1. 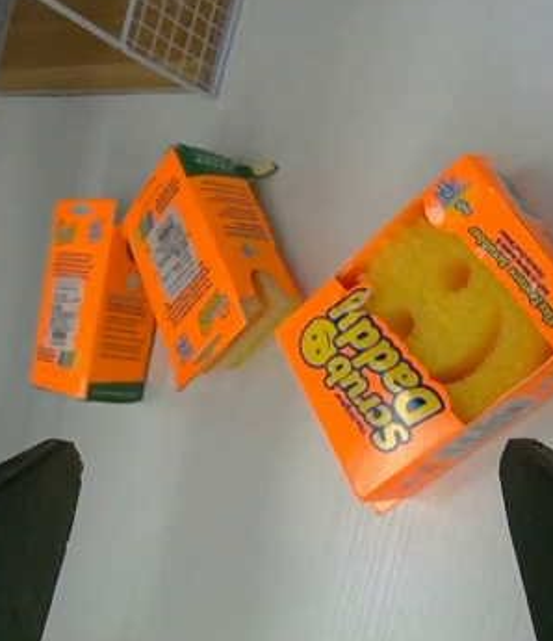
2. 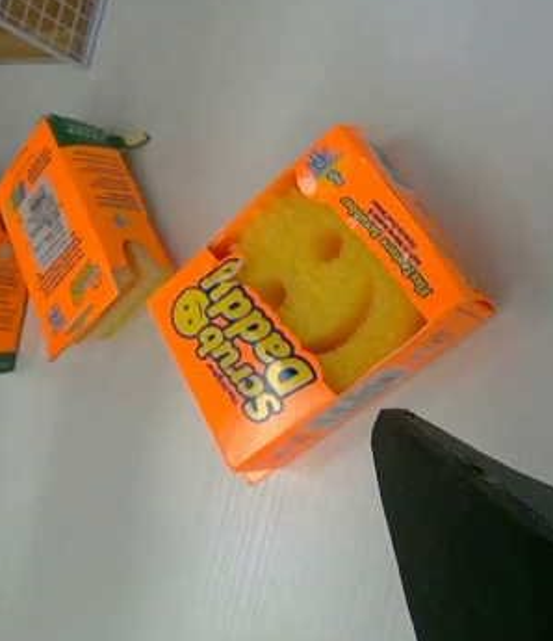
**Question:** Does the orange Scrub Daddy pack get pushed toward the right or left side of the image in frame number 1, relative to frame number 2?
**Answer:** Right

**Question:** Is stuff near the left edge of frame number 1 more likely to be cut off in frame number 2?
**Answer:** Yes

